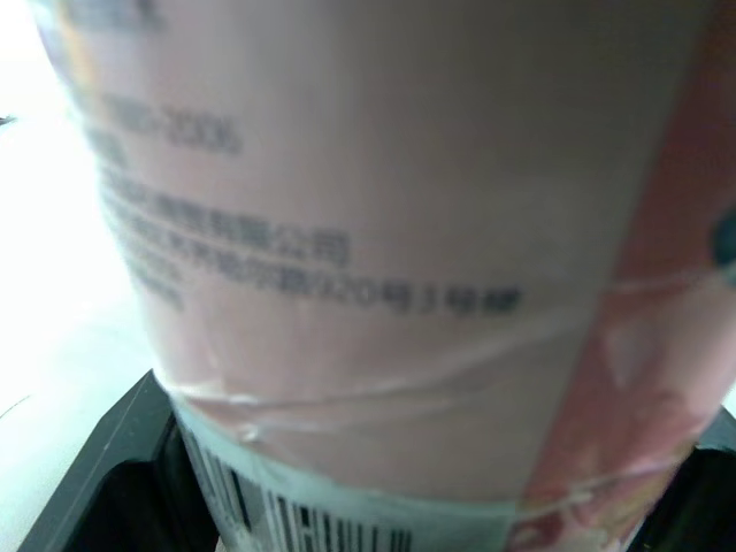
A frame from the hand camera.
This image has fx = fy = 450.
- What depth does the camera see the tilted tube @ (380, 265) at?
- 4.7 centimeters
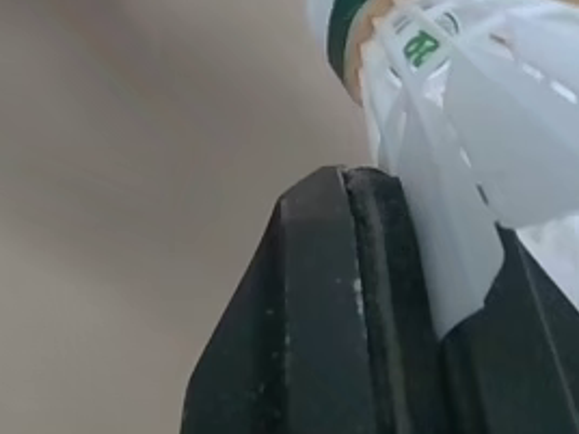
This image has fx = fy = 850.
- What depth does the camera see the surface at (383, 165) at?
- 8.9 centimeters
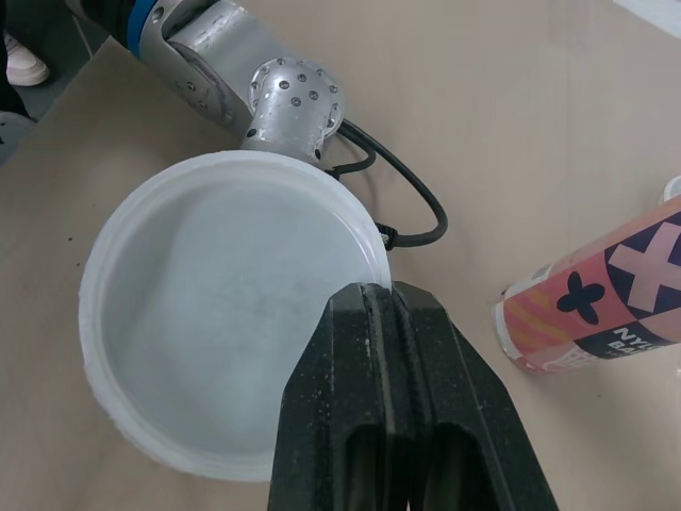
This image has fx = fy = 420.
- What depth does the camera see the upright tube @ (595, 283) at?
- 21.2 centimeters
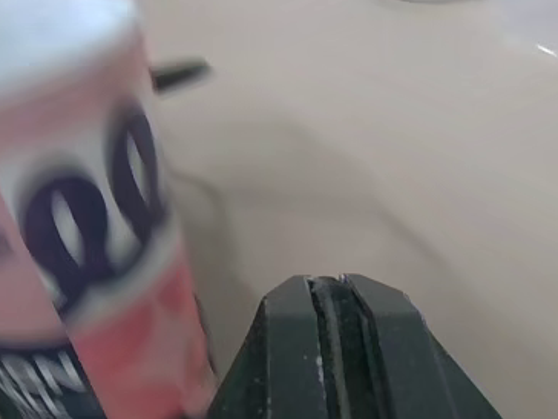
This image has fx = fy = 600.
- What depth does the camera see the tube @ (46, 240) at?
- 11.8 centimeters
